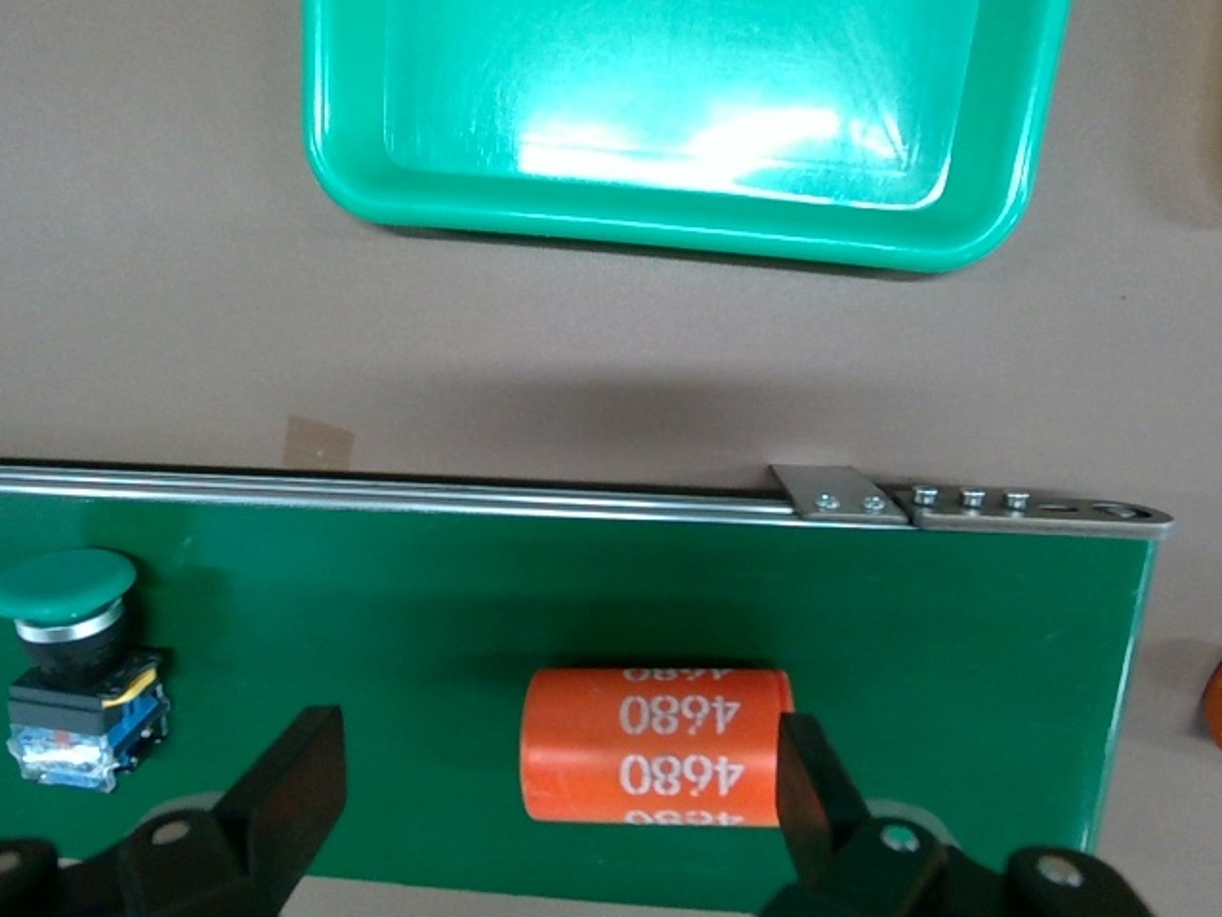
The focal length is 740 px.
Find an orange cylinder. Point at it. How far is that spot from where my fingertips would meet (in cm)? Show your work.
Where the fingertips would meet: at (567, 730), depth ≈ 16.4 cm
Orange cylinder: at (655, 746), depth ≈ 21.8 cm
Ahead = object depth - fingertip depth = 21.8 - 16.4 = 5.4 cm
Right of the fingertips ≈ 2.3 cm
Down from the fingertips ≈ 2.5 cm
Total distance = sqrt(ahead^2 + right^2 + down^2) = sqrt(5.4^2 + 2.3^2 + 2.5^2) = 6.4 cm
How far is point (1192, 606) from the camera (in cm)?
29.8
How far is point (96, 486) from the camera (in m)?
0.25
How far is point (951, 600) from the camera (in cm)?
23.4
